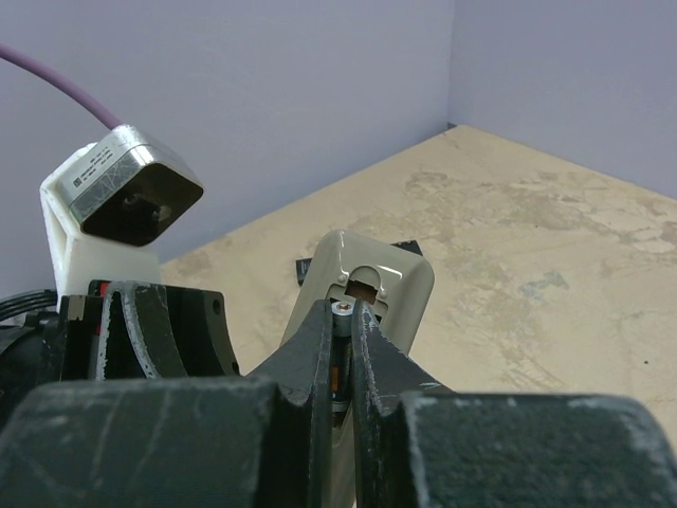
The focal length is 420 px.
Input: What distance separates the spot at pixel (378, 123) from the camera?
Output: Around 70.6 centimetres.
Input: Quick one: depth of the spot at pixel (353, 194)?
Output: Maybe 63.3 centimetres.
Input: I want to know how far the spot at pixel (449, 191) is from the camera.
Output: 61.5 centimetres or so.
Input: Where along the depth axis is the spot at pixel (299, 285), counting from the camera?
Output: It's 49.3 centimetres away.
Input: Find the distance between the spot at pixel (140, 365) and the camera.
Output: Roughly 14.6 centimetres.
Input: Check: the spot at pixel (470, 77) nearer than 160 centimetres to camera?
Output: yes
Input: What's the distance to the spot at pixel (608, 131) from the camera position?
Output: It's roughly 58.3 centimetres from the lens.
